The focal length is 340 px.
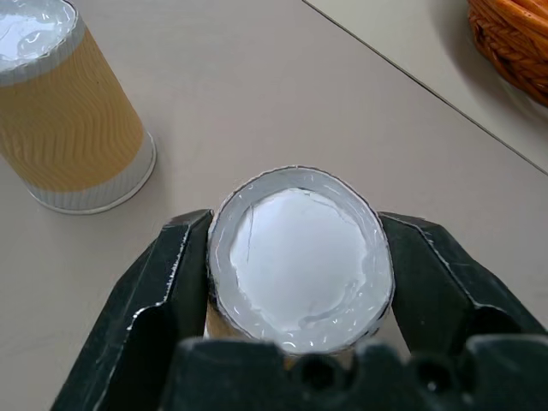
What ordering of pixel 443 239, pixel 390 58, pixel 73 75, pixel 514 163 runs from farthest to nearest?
1. pixel 390 58
2. pixel 514 163
3. pixel 73 75
4. pixel 443 239

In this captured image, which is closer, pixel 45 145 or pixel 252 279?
pixel 252 279

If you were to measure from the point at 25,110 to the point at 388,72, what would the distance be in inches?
9.59

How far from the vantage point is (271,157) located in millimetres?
216

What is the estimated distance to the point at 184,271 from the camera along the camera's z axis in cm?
6.9

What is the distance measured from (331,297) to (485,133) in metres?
0.22

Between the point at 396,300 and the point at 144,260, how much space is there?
62 millimetres

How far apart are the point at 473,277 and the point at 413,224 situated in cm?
2.0

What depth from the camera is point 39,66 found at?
0.408 ft

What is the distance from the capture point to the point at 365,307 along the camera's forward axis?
80 mm

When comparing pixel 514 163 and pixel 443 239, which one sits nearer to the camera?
pixel 443 239

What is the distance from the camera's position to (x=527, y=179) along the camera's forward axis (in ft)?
0.71

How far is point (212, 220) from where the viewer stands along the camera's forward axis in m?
0.10

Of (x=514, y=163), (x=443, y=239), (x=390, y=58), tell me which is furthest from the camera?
(x=390, y=58)

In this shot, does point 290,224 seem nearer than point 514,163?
Yes

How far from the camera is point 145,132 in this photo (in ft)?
0.65

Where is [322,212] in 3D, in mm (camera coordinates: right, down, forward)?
(15, 2, 93)

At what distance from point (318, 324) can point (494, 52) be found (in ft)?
0.94

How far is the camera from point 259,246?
0.09 m

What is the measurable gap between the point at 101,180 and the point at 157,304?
0.14 meters

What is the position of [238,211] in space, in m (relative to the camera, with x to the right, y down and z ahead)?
(-0.009, 0.001, 0.093)

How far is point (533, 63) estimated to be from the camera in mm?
232

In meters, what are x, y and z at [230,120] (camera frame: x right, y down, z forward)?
(-0.026, -0.058, 0.232)
